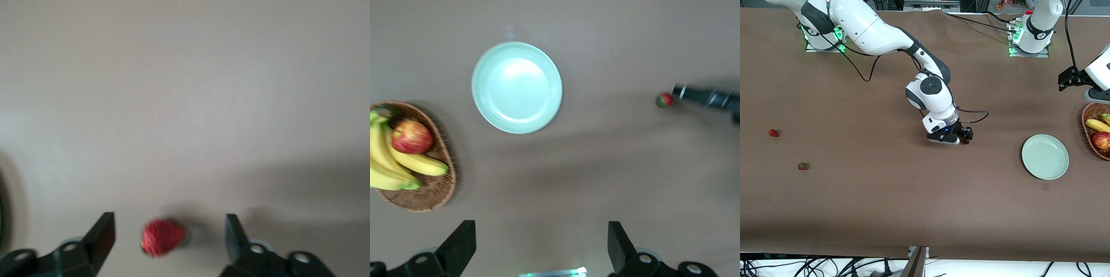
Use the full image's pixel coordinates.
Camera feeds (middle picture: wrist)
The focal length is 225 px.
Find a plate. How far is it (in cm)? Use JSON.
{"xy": [517, 86], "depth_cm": 51.2}
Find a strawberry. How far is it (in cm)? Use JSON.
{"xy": [664, 101], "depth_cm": 52.4}
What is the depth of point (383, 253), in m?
0.624
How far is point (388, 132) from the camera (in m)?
0.482
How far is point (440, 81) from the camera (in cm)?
51.1
